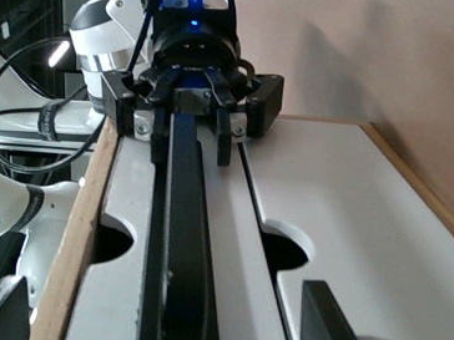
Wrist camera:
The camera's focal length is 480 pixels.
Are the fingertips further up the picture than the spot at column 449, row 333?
Yes.
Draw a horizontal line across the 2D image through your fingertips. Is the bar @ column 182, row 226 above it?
Yes.
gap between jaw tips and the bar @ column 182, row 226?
The bar @ column 182, row 226 is 22 mm away.
